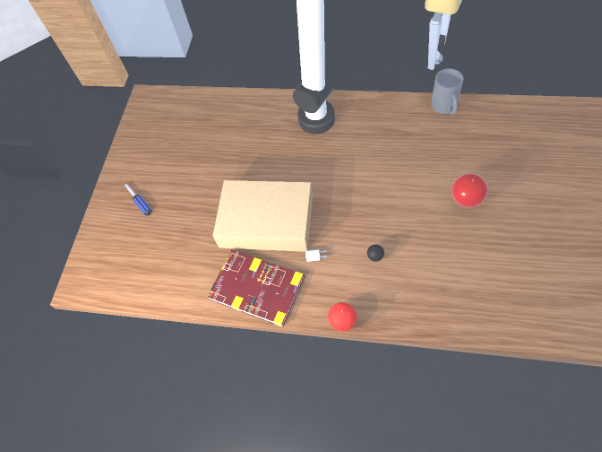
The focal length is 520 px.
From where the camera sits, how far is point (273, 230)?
3.917 feet

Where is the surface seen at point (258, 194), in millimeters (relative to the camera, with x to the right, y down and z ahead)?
(-102, -76, 1246)

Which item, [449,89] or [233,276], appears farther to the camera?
[449,89]

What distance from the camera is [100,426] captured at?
200.6 centimetres

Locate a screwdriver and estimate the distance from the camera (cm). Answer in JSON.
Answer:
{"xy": [140, 202], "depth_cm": 132.2}

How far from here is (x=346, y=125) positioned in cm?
140.5

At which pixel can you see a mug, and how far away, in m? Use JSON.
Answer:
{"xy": [446, 95], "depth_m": 1.332}

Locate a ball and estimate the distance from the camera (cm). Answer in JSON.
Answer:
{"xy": [375, 253], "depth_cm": 116.9}

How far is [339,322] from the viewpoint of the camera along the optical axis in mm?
1085

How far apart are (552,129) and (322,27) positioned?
2.146ft

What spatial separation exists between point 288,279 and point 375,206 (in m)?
0.285

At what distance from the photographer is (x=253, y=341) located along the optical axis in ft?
6.937

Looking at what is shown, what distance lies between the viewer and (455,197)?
1.218m

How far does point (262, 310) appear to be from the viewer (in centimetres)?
115.0

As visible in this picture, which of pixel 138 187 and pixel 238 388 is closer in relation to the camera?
pixel 138 187

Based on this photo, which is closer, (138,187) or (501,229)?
(501,229)

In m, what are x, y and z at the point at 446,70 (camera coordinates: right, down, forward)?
(0.373, -0.399, 1.344)

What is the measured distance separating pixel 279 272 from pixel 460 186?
0.460 m

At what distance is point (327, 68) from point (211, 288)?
1.940 m

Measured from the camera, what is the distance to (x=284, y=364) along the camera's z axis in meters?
2.056

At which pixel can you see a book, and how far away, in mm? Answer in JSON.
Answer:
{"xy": [256, 287], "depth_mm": 1179}
